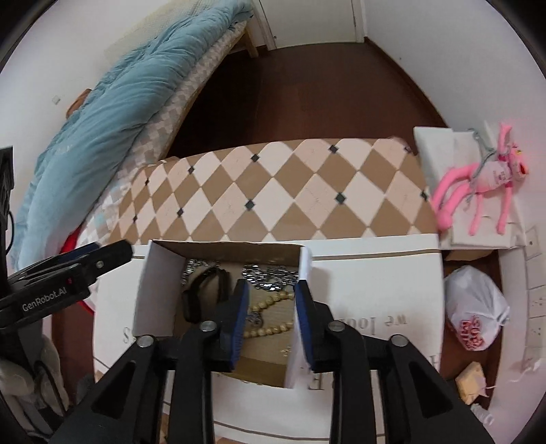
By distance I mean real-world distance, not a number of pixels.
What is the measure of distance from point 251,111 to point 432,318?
4.104ft

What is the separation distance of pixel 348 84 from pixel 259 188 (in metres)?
1.212

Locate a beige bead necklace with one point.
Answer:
(273, 316)

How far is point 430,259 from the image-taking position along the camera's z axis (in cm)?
19.7

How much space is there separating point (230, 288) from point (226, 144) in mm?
956

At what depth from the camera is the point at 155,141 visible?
47.5 cm

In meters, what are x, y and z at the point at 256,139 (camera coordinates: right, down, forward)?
(-0.070, -0.462, 0.977)

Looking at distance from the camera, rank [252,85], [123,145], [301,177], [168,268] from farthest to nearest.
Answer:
[252,85]
[123,145]
[301,177]
[168,268]

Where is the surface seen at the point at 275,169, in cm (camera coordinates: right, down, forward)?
(0.7, -9.1, 29.8)

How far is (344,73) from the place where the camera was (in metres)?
1.058

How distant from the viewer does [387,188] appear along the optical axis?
244 mm

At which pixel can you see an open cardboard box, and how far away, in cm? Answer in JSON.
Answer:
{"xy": [155, 290], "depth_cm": 22.2}

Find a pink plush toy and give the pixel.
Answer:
[485,184]

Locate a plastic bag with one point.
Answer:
(478,314)

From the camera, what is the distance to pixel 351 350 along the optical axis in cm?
6.3

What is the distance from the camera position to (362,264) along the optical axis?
8.67 inches

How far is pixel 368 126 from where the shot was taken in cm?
84.9

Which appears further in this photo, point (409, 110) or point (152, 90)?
point (409, 110)

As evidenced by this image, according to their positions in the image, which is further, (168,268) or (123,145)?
(123,145)

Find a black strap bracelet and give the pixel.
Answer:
[205,290]

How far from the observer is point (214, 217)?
29.5cm

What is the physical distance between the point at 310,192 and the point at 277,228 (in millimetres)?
65
